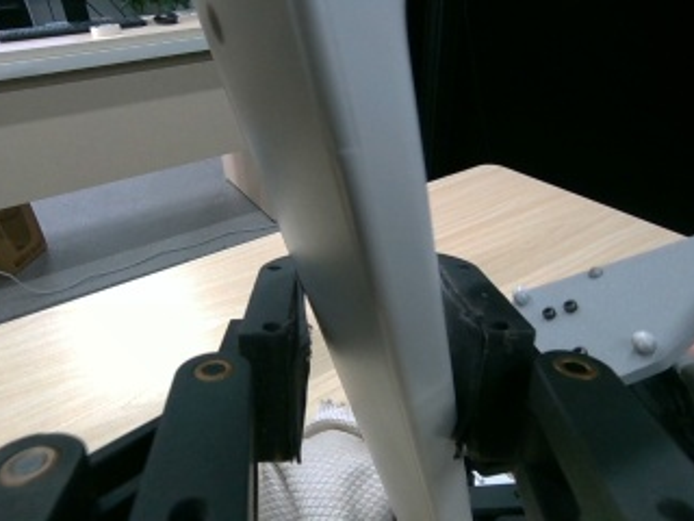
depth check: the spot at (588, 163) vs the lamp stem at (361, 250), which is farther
the spot at (588, 163)
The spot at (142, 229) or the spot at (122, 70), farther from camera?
the spot at (142, 229)
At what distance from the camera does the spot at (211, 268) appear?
roughly 0.49 m
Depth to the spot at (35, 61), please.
roughly 1.22 m
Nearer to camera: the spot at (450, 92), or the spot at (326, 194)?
the spot at (326, 194)
